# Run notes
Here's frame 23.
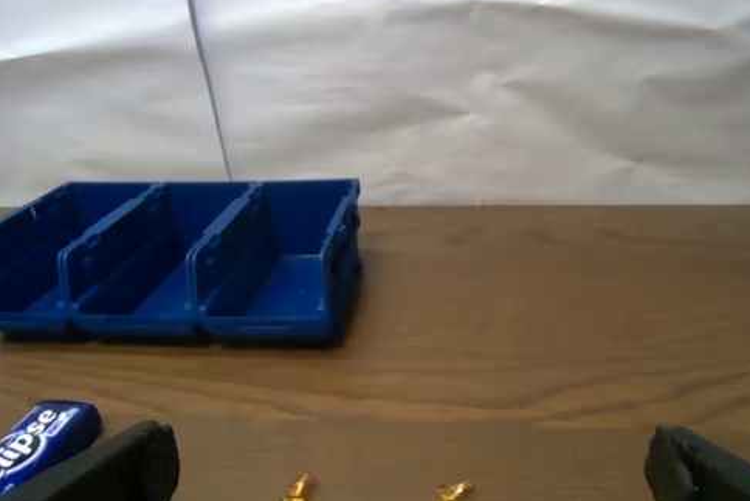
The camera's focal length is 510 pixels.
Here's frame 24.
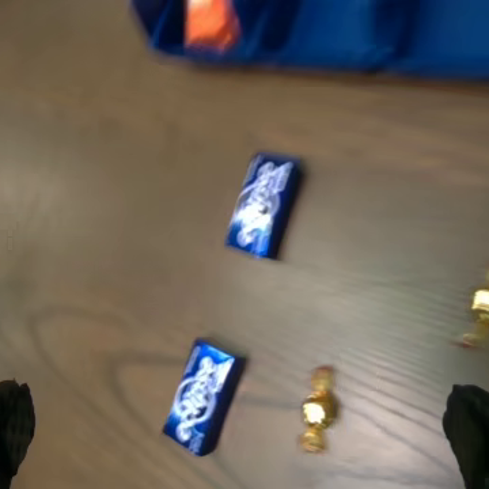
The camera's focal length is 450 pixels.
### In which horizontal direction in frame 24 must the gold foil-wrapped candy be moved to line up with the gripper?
left

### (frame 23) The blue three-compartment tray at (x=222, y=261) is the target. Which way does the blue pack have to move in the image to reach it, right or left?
right

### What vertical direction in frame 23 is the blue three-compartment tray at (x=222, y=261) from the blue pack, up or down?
up

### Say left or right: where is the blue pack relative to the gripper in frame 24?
right

